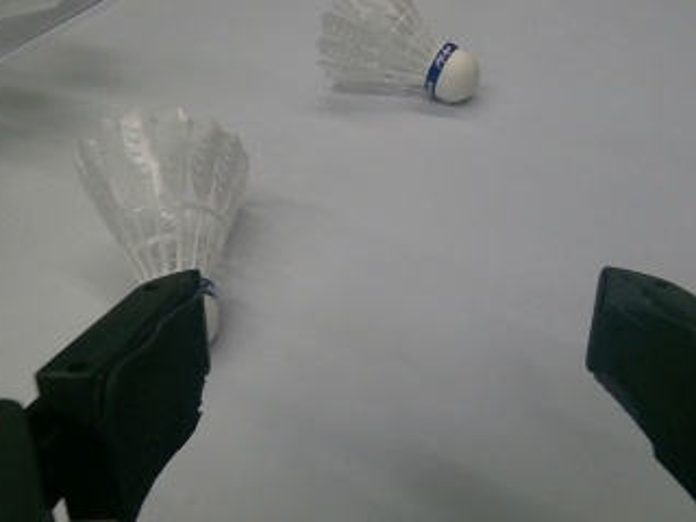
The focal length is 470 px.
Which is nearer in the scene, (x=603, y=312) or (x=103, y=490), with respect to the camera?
(x=103, y=490)

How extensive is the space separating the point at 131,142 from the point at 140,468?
0.13 metres

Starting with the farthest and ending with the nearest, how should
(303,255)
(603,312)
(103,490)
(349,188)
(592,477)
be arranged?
(349,188) → (303,255) → (592,477) → (603,312) → (103,490)

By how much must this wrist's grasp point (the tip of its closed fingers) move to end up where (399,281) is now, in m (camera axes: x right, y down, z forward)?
(0.008, 0.001, 0.063)

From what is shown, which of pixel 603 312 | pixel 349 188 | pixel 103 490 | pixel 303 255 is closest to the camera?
pixel 103 490

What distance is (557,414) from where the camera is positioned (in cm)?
13.6

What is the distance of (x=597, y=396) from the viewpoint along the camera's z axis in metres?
0.14

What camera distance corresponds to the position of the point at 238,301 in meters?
0.18

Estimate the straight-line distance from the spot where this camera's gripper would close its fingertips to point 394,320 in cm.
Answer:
5.4

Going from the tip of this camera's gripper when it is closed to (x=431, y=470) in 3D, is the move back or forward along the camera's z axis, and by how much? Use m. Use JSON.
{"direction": "forward", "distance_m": 0.019}

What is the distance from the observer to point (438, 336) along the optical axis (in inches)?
6.23

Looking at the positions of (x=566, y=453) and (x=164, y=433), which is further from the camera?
(x=566, y=453)

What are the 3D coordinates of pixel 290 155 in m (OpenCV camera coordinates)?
(-0.028, -0.052, 0.235)

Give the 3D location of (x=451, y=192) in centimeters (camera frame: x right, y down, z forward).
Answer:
(4.5, -3.0, 20.4)

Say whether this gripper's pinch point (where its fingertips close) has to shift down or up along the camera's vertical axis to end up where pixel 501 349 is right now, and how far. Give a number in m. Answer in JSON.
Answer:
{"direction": "down", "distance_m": 0.022}

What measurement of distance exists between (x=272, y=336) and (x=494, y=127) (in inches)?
5.86

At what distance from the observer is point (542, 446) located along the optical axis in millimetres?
131

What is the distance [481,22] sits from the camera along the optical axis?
1.004 ft

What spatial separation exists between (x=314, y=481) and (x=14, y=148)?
0.26 meters

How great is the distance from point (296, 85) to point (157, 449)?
0.807 feet

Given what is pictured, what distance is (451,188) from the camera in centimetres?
20.5

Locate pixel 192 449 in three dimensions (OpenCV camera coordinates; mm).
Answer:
(-47, 57, 144)

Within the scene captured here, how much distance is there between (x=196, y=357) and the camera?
8.5 centimetres

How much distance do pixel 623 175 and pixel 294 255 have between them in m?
0.14

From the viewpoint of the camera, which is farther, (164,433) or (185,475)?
(185,475)

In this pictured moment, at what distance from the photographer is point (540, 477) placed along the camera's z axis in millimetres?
126

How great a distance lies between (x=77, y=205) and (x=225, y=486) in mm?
162
